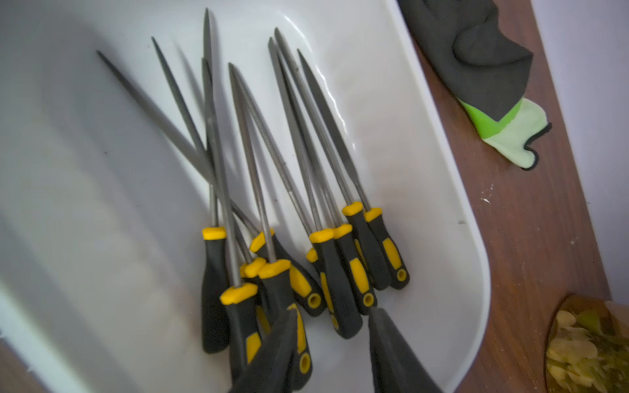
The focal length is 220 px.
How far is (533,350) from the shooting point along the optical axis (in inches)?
10.26

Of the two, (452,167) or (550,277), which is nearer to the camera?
(452,167)

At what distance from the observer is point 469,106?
0.21 metres

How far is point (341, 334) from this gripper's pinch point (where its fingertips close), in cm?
4.8

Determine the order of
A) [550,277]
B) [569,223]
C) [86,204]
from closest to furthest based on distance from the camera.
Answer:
[86,204]
[550,277]
[569,223]

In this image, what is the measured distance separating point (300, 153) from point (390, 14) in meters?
0.09

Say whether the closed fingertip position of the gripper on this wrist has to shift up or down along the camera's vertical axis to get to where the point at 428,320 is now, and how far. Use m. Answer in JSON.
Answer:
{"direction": "down", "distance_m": 0.022}

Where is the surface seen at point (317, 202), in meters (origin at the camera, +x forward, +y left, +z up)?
(0.157, 0.004, -0.004)

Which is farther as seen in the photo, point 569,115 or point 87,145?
point 569,115

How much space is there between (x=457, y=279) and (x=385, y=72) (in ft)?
0.40

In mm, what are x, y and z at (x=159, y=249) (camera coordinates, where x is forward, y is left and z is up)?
(117, 87, -26)

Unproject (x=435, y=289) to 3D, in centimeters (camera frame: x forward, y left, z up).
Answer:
(14.5, -7.4, -5.7)

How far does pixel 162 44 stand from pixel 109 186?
7.7 cm

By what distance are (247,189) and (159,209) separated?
47 mm

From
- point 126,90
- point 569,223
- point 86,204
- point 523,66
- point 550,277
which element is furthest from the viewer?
point 569,223

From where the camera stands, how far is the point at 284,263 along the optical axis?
0.12 metres

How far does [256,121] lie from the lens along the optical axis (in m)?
0.14

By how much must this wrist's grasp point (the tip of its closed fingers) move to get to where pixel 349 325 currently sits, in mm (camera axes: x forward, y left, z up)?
(37, -15, -21)

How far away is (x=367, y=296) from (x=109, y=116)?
6.98 inches

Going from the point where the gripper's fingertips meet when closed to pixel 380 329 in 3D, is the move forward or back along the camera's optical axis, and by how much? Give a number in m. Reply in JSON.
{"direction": "back", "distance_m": 0.024}

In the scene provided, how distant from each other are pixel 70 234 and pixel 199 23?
11.8 cm

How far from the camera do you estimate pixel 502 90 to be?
0.742ft

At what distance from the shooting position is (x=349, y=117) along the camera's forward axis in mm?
151

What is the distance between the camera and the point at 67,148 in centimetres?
9.6

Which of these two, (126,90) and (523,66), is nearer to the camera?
(126,90)

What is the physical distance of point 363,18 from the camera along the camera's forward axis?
0.11m

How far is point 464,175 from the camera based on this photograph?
0.748ft
